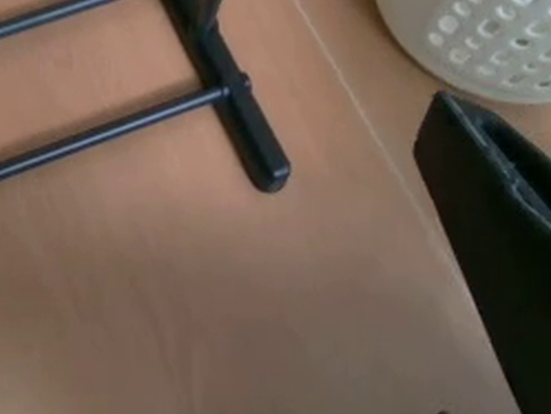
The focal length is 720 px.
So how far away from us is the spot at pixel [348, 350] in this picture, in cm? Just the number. 79.7
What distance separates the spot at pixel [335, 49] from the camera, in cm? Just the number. 91.5
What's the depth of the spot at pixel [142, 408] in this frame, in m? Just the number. 0.723
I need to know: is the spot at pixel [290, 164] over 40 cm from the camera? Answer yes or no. yes
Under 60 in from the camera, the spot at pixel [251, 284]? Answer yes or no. yes
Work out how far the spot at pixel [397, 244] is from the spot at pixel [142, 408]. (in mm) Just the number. 330
